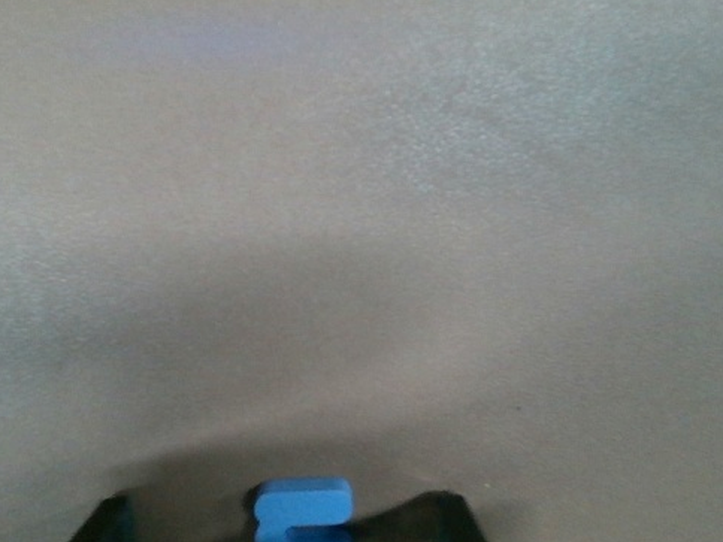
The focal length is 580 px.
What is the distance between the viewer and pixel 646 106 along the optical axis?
14.3cm

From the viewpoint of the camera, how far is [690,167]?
14.6 cm

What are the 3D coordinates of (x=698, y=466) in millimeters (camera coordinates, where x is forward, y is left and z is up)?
(154, -88, -51)

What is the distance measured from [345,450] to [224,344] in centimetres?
4.1

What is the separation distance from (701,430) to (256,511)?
0.116 metres

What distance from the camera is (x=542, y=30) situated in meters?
0.140

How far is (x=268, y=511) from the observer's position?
0.138 meters

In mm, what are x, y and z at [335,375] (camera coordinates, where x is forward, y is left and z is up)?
(144, 7, -26)

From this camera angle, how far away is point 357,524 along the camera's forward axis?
0.148 m

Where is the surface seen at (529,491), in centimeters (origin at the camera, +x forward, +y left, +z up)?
(15.1, -4.4, -5.8)

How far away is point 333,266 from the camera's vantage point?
0.141 m

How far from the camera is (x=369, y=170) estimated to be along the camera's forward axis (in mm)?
140

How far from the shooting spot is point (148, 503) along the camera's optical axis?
14.3 centimetres

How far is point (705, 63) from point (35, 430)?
18.7 centimetres

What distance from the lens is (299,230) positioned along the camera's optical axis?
0.458 ft

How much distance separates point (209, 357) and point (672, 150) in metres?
0.123

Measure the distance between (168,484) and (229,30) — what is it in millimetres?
113
